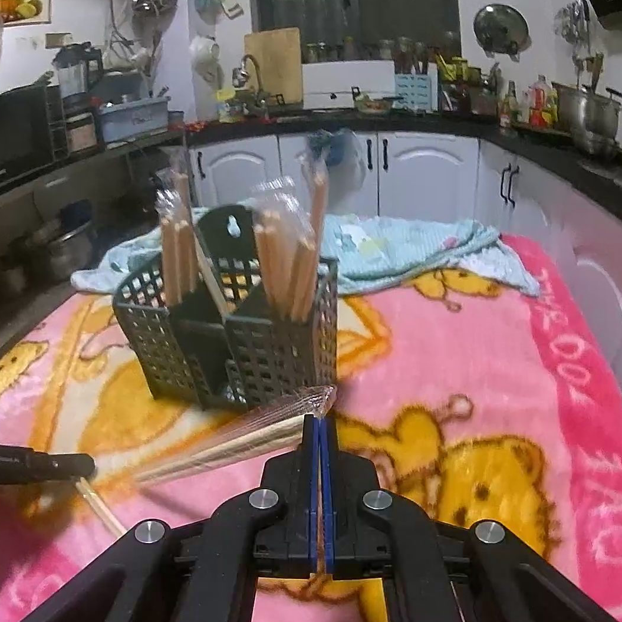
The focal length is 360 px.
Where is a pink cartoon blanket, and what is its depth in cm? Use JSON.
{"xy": [480, 396], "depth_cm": 29.9}
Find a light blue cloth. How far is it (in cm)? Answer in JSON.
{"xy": [381, 252], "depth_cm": 49.0}
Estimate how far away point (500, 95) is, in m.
1.34
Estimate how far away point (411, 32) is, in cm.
136.4
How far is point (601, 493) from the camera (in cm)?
20.0
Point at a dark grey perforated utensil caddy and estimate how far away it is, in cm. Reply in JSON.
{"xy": [247, 358], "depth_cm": 26.0}
